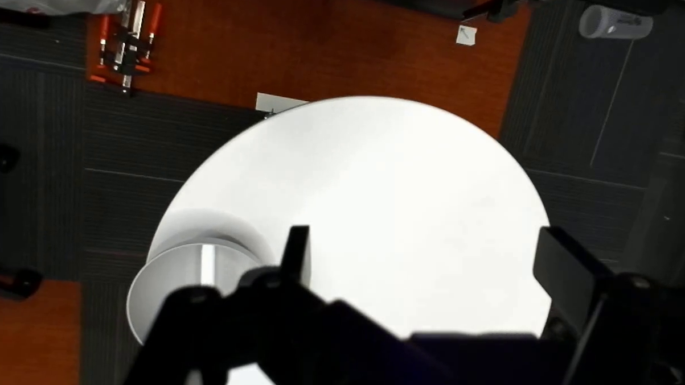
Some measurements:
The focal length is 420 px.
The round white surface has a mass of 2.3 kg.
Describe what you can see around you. Your black gripper is over a round white surface, with a pale bowl-like container near its left edge. Around it are dark, striped flooring and reddish-brown panels. Some tools with red or orange handles lie in the upper left, and a pale cylindrical object is in the upper right.
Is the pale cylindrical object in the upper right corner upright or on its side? It appears to be lying on its side.
Distance between the tabletop at (408,187) and the spot at (446,304) please
Tell me briefly. About 20.3 cm, straight-line.
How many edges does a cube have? A cube has 12 edges.
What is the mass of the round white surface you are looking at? The round white surface has a mass of 2.3 kg.
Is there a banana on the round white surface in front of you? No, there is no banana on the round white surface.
